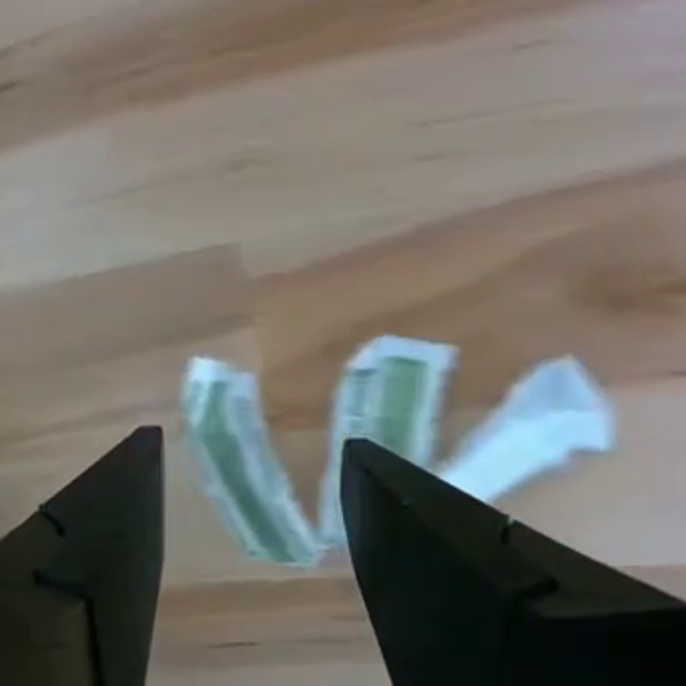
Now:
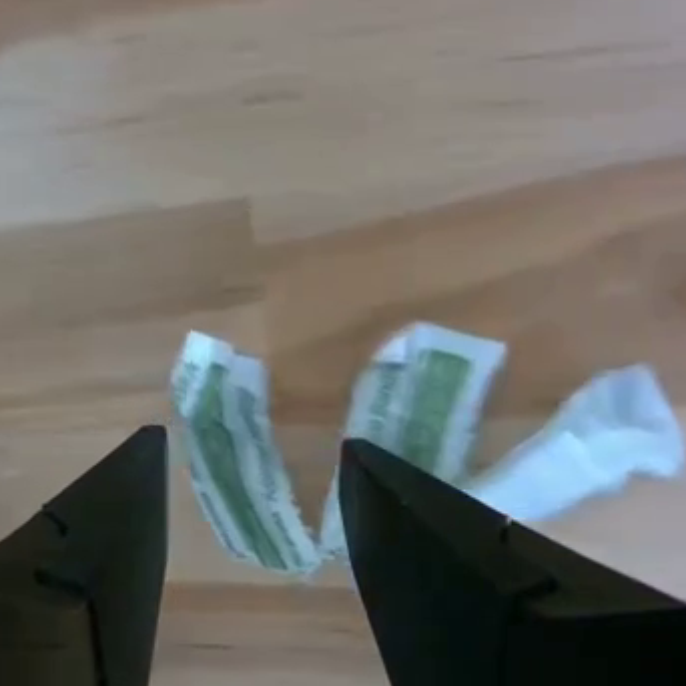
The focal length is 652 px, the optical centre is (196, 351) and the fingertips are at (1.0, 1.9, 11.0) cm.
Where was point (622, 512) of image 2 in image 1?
[570, 486]
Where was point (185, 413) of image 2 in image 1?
[194, 425]
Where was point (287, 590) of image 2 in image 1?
[294, 583]
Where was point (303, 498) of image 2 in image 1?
[301, 494]
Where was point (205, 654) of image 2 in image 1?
[227, 653]
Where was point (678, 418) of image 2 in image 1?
[607, 400]
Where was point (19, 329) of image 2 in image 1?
[50, 366]
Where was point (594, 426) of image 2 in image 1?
[538, 412]
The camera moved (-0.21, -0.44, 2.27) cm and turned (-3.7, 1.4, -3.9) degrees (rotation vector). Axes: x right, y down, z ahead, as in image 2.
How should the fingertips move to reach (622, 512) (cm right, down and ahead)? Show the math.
Same point in image 1: (570, 486)
Lens distortion: small
With the camera's turn undone = (570, 486) rotated by (3.7, -1.4, 3.9) degrees = (536, 465)
Disparity in x = 536 - 622 = -86 px
Pixels from centre = 536 - 196 = 340 px
Depth = (focal length * move right - pixels from centre * move ahead) / disparity = (652 * (-0.21) - 340 * 2.27) / (-86) = (-136.92 - 771.8) / (-86) = -908.72 / (-86) = 10.6 cm
Right of the camera = (x - centre x) * depth / focal length = (622 - 196) * 10.6 / 652 = 6.9 cm
Down from the camera = (y - centre y) * depth / focal length = (512 - 351) * 10.6 / 652 = 2.6 cm
From the fingertips = (right, down, depth) - fingertips = (6.9, 2.6, 10.6) - (1.0, 1.9, 11.0) = (5.9, 0.7, -0.4) cm
Between the fingers? no
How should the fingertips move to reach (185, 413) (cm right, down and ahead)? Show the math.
Same point in image 1: (194, 425)
Lens distortion: small
With the camera's turn undone = (194, 425) rotated by (3.7, -1.4, 3.9) degrees = (175, 382)
Disparity in y = 382 - 413 = -31 px
Pixels from centre = 382 - 351 = 31 px
Depth = (focal length * move down - pixels from centre * move ahead) / disparity = (652 * (-0.44) - 31 * 2.27) / (-31) = (-286.88 - 70.37) / (-31) = -357.25 / (-31) = 11.5 cm
Right of the camera = (x - centre x) * depth / focal length = (185 - 196) * 11.5 / 652 = -0.2 cm
Down from the camera = (y - centre y) * depth / focal length = (413 - 351) * 11.5 / 652 = 1.1 cm
From the fingertips = (right, down, depth) - fingertips = (-0.2, 1.1, 11.5) - (1.0, 1.9, 11.0) = (-1.2, -0.8, 0.5) cm
Between the fingers? maybe
